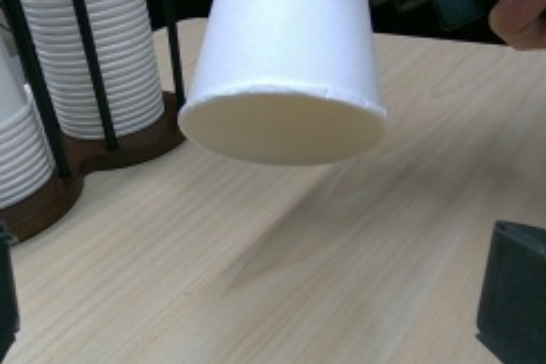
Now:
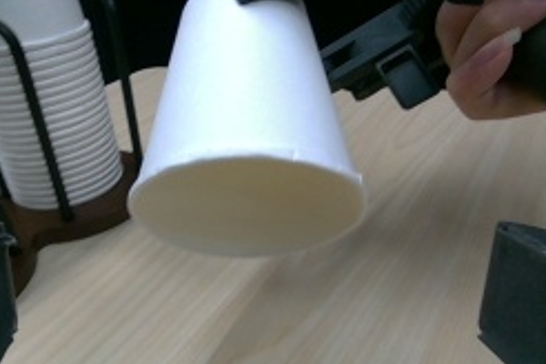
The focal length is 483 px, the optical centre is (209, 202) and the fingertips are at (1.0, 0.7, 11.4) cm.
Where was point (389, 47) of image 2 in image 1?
out of view
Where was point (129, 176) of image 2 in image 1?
[171, 112]
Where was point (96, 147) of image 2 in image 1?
[141, 81]
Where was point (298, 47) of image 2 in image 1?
out of view
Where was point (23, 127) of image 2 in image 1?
[74, 59]
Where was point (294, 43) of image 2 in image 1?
out of view
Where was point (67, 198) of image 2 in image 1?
[113, 128]
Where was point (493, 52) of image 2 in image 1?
out of view
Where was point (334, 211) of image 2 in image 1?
[359, 144]
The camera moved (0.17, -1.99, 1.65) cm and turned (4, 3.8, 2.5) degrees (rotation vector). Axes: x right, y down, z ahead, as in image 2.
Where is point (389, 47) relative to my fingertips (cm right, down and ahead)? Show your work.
In image 1: out of view, so can't triangulate
Depth by eye ≈ 21.9 cm
Right of the camera = (x − centre x) × depth ÷ focal length = (389 − 209) × 21.9 ÷ 483 = 8.2 cm
Down from the camera = (y − centre y) × depth ÷ focal length = (47 − 202) × 21.9 ÷ 483 = -7.0 cm
From the fingertips = (right, down, depth) − fingertips = (8.2, -7.0, 21.9) − (1.0, 0.7, 11.4) = (7.2, -7.7, 10.5) cm
Between the fingers? no
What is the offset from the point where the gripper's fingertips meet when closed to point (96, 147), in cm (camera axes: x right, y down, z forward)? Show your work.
In image 1: (141, 81)
Lens distortion: small
With the camera's turn undone = (141, 81) rotated by (-4, -3.8, -2.5) degrees = (105, 119)
Disparity in y = 119 − 147 = -28 px
Pixels from centre = 119 − 202 = -83 px
Depth = (focal length × move down − pixels from centre × move ahead) ÷ disparity = (483 × (-1.99) − (-83) × 1.65) ÷ (-28) = (-961.17 − (-136.95)) ÷ (-28) = -824.22 ÷ (-28) = 29.4 cm
Right of the camera = (x − centre x) × depth ÷ focal length = (96 − 209) × 29.4 ÷ 483 = -6.9 cm
Down from the camera = (y − centre y) × depth ÷ focal length = (147 − 202) × 29.4 ÷ 483 = -3.3 cm
From the fingertips = (right, down, depth) − fingertips = (-6.9, -3.3, 29.4) − (1.0, 0.7, 11.4) = (-7.9, -4.0, 18.0) cm
Between the fingers? no
